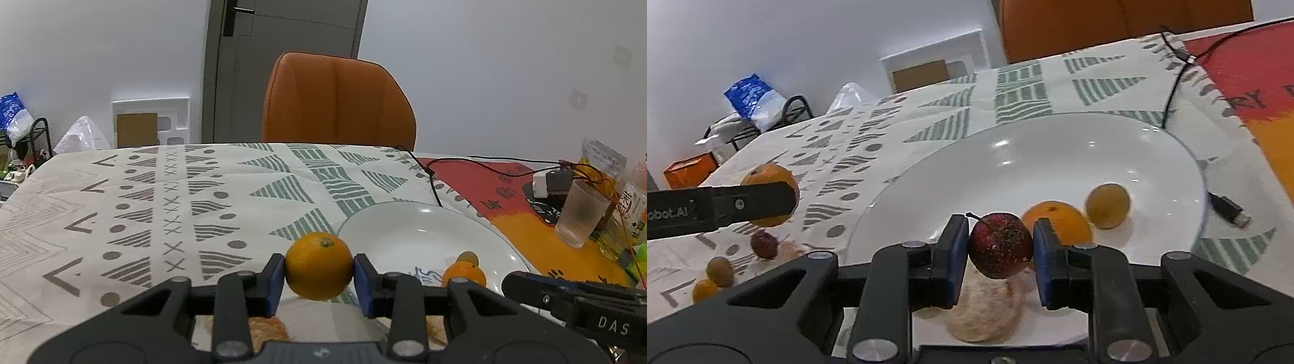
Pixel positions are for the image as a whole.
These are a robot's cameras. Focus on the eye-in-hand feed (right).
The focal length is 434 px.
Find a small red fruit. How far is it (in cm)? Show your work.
Position in the image: (1000, 243)
Edge pixels: (999, 212), (1000, 278)
Apparent span = sqrt((1000 - 999)^2 + (278 - 212)^2) = 66 px
Actual span ≈ 1.9 cm
Depth = focal length * actual span / apparent span = 434 * 1.9 / 66 = 12.5 cm
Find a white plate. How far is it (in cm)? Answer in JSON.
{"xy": [1049, 162], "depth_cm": 30.1}
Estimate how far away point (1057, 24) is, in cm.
74.3
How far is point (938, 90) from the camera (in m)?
0.560
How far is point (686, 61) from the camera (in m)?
1.877
